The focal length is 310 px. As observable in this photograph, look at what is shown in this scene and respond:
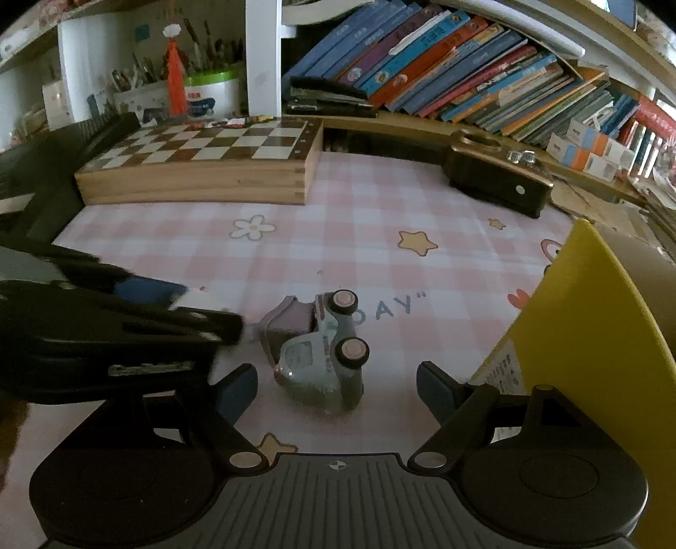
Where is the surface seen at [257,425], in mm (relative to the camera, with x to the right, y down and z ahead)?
(-43, 68, 149)

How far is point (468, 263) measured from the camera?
0.25 metres

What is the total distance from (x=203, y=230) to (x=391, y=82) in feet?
1.13

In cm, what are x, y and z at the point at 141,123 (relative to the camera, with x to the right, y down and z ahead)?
(-33.7, -28.7, 40.2)

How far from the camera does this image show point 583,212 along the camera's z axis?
0.34m

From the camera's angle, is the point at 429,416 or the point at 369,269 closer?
the point at 429,416

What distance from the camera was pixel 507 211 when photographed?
0.32 meters

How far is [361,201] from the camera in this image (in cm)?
30.1

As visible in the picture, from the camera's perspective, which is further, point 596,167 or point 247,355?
point 596,167

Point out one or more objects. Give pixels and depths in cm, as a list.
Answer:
- toy car [321, 359]: 13.5 cm
- yellow box [592, 338]: 8.0 cm

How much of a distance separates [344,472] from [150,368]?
0.199 feet

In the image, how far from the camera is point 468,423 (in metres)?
0.07

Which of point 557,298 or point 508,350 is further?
point 508,350

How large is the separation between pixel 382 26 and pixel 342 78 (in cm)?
10.4

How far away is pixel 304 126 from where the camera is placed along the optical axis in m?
0.33

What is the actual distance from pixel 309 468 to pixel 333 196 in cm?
28.1

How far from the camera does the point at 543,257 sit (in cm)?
27.0

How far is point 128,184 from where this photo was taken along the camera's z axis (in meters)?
0.27
